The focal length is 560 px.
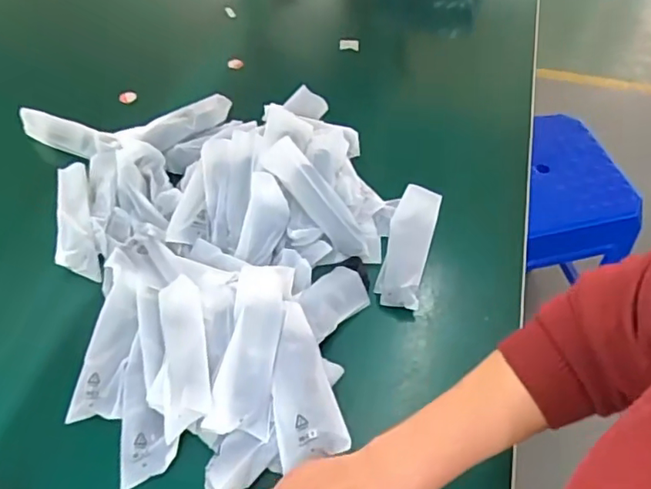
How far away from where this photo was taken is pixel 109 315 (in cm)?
58.7

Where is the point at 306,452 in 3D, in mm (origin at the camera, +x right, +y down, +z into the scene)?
(-16, 173, 471)

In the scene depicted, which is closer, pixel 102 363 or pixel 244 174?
pixel 102 363

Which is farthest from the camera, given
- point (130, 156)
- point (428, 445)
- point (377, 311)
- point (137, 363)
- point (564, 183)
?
point (564, 183)

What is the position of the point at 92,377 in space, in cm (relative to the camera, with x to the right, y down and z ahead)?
(-22.0, 12.6, 54.6)

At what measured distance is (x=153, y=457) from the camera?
1.651ft

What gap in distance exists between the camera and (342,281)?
0.61m

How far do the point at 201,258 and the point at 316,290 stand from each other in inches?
5.16

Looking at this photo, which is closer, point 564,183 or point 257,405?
point 257,405

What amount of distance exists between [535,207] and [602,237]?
0.444ft

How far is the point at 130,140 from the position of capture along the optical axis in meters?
0.72

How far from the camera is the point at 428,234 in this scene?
2.114ft

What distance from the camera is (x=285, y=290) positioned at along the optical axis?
571 millimetres

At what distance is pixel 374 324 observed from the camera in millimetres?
609

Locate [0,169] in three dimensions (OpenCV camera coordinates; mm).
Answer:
(-529, -123, 949)

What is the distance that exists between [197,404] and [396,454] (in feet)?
0.56

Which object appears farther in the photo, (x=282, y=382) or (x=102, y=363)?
(x=102, y=363)

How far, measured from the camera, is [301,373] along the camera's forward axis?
51.7 cm

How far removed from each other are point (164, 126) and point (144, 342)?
1.008ft

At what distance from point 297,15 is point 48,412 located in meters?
0.92

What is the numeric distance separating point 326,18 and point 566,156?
574 millimetres

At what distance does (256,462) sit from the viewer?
1.592 ft

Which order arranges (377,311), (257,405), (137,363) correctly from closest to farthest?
(257,405)
(137,363)
(377,311)
